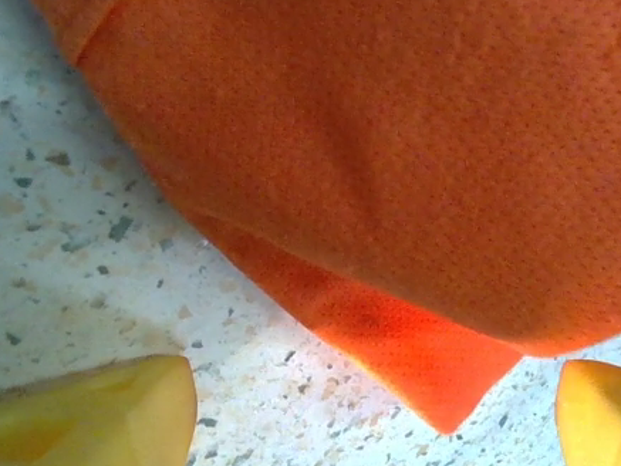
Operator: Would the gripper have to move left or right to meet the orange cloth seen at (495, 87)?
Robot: Right
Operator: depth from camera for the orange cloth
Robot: 6.2 cm
